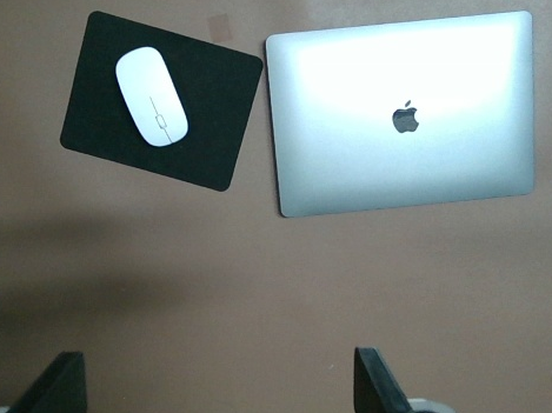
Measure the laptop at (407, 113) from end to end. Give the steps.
Real span ≈ 30.2 cm
Opposite edges: (273, 126), (532, 102)
Span in pixels = √((532 - 273)² + (126 - 102)²) = 260 px
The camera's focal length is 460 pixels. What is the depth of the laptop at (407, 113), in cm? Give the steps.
Distance = focal length · real span / span in pixels = 460 · 30.2 / 260 = 53.4 cm
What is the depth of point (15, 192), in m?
0.547
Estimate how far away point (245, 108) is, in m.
0.532
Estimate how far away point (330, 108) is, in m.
0.524
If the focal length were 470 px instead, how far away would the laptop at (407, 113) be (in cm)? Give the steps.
Distance = focal length · real span / span in pixels = 470 · 30.2 / 260 = 54.6 cm
